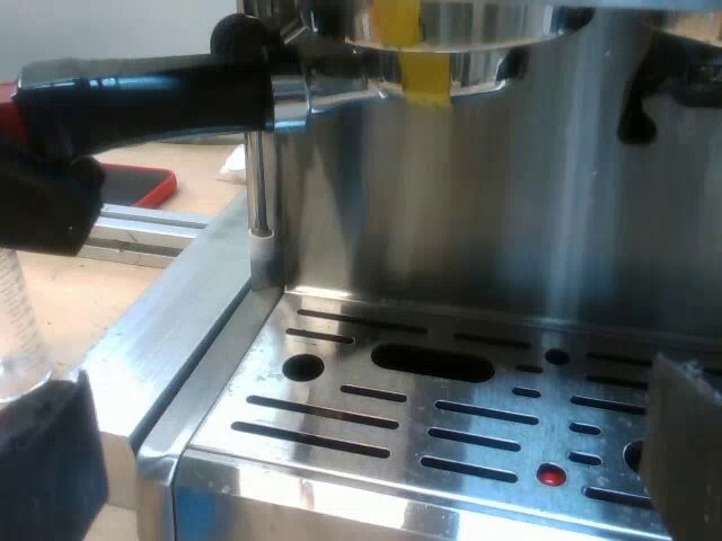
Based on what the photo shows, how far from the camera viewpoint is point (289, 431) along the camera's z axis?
278 mm

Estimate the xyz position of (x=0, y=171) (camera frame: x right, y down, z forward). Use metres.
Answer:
(-0.101, -0.030, 0.191)

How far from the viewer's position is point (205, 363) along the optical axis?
0.321m

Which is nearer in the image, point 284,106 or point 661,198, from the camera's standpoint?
point 284,106

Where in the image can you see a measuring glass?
[17,327]

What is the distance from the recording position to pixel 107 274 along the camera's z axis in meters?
0.479

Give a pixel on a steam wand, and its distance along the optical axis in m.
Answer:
(257, 170), 0.317 m

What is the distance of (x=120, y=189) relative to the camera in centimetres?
54.6

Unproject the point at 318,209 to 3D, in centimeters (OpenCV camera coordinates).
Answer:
(-2.5, -3.5, 33.0)

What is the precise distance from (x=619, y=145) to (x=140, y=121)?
0.612 feet

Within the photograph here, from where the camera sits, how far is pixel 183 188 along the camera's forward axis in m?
0.582

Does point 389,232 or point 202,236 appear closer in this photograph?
point 389,232

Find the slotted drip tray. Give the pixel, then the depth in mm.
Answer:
(429, 406), 288 mm

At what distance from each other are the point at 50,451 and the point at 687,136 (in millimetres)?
263

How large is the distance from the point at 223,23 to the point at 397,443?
0.612 feet

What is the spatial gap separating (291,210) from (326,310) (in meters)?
0.053

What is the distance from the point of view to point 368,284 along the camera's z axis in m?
0.347

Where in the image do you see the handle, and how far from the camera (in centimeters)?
[158,96], 20.6 centimeters

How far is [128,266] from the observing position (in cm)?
48.7

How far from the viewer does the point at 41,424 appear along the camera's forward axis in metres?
0.080

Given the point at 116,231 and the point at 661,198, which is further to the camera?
the point at 116,231
